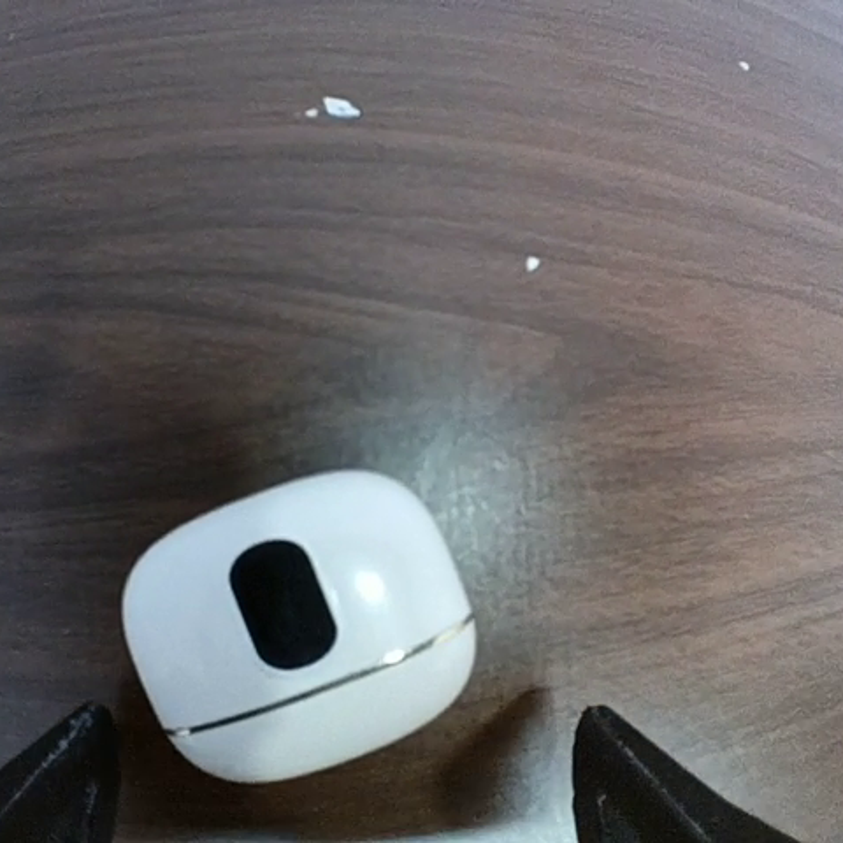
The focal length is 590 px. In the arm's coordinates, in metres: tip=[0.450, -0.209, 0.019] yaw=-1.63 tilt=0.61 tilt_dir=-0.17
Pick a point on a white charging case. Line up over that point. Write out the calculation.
White charging case: at (299, 622)
Where the gripper would land: (345, 745)
Offset right in the picture ≈ -0.007 m
Offset up in the picture ≈ 0.025 m
Picture right, in the arm's axes = (cos(yaw), sin(yaw)) = (cos(-1.63), sin(-1.63)) = (-0.059, -0.998)
Picture up, in the arm's axes = (-sin(yaw), cos(yaw)) = (0.998, -0.059)
Move = offset right * picture right + offset up * picture up = -0.007 * (-0.059, -0.998) + 0.025 * (0.998, -0.059) = (0.025, 0.006) m
Goal = tip + move = (0.450, -0.209) + (0.025, 0.006) = (0.475, -0.203) m
Length of the move = sqrt(0.025^2 + 0.006^2) = 0.026 m
Lined up already (within 0.02 m)? 0.026 >= 0.02, so no
